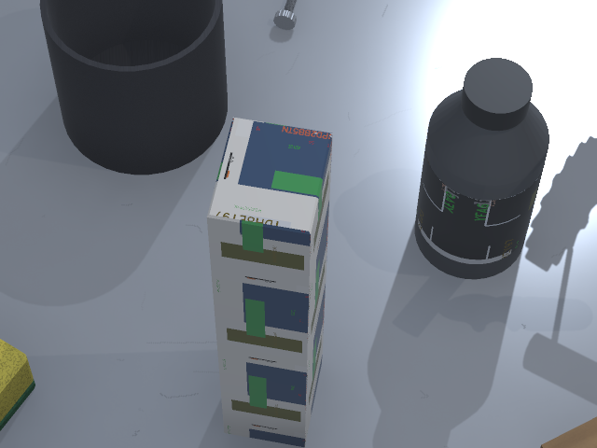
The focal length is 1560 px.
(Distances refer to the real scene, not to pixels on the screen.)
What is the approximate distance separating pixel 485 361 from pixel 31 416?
0.215m

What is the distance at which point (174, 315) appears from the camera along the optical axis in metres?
0.753

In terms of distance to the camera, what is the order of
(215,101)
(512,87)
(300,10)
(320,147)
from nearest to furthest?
(320,147)
(512,87)
(215,101)
(300,10)

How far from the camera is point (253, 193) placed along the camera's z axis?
56.3 centimetres

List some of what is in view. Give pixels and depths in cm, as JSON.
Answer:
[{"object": "box", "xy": [270, 276], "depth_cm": 58.7}]

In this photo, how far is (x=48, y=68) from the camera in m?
0.830

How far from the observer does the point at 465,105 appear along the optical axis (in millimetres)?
677

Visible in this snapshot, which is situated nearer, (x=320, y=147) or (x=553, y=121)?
(x=320, y=147)

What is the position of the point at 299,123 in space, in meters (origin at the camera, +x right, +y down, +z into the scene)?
(0.001, -0.052, 0.813)

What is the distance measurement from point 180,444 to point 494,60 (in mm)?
226

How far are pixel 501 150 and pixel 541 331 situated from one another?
0.110 metres

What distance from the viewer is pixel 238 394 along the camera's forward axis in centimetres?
68.2

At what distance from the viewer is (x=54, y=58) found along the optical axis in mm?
746

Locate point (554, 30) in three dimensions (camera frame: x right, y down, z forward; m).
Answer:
(0.139, -0.105, 0.847)

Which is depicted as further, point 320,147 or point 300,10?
point 300,10

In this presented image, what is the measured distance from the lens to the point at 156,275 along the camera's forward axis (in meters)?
0.765

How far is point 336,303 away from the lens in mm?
758

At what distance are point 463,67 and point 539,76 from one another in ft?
0.134
